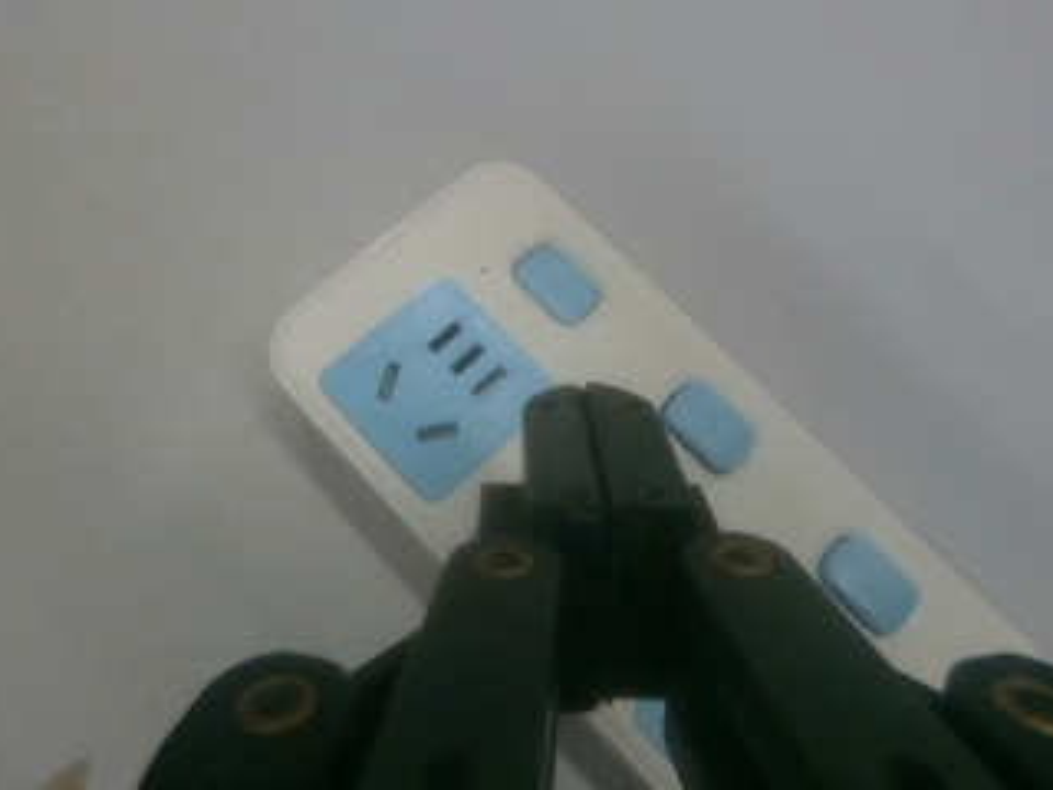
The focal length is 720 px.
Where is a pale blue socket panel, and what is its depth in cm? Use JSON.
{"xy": [432, 386], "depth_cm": 14.0}
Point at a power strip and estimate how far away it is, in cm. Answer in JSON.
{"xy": [613, 347], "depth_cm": 14.6}
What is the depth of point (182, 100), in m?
0.186
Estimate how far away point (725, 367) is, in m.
0.147
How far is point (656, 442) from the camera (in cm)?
9.2
